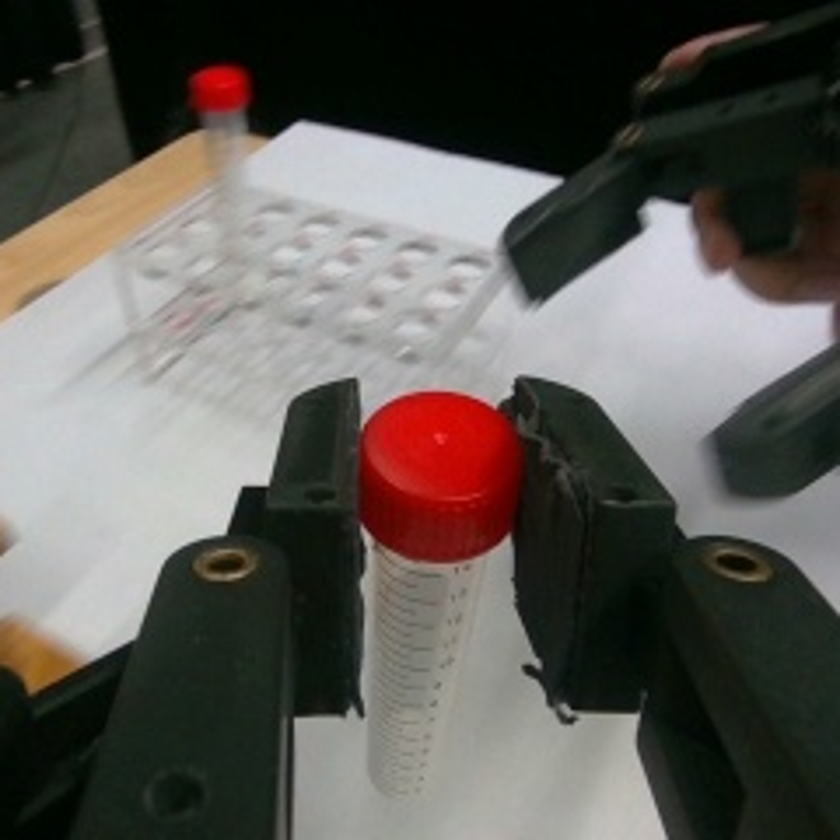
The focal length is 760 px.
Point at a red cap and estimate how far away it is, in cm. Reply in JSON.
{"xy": [439, 449], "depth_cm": 8.5}
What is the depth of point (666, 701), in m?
0.071
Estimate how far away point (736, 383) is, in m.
0.363
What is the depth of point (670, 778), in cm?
6.8
